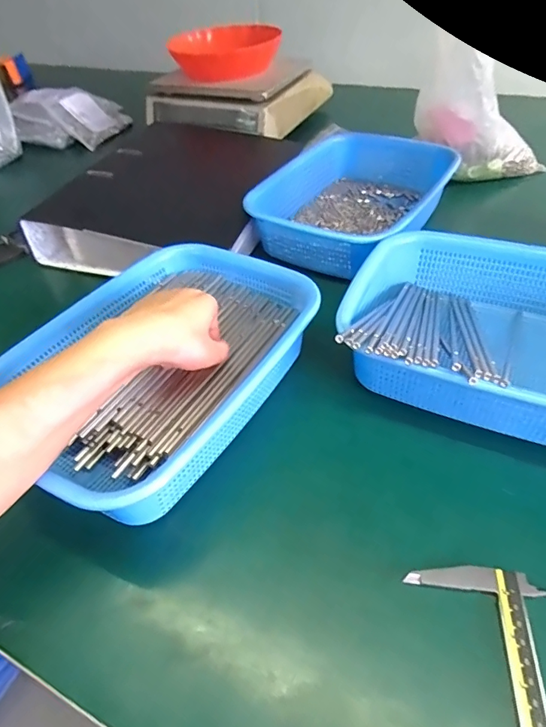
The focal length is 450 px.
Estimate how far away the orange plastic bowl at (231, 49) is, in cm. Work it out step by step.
Edge pixels: (167, 50), (281, 39)
True size ≈ 21.7 cm
Size in the image = sqrt((281 - 167)^2 + (50 - 39)^2) = 115 px
Distance = focal length * true size / size in the image = 450 * 21.7 / 115 = 84.9 cm
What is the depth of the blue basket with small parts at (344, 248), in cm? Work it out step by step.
Edge pixels: (273, 258), (434, 144)
True size ≈ 26.9 cm
Size in the image = sqrt((434 - 273)^2 + (258 - 144)^2) = 197 px
Distance = focal length * true size / size in the image = 450 * 26.9 / 197 = 61.4 cm
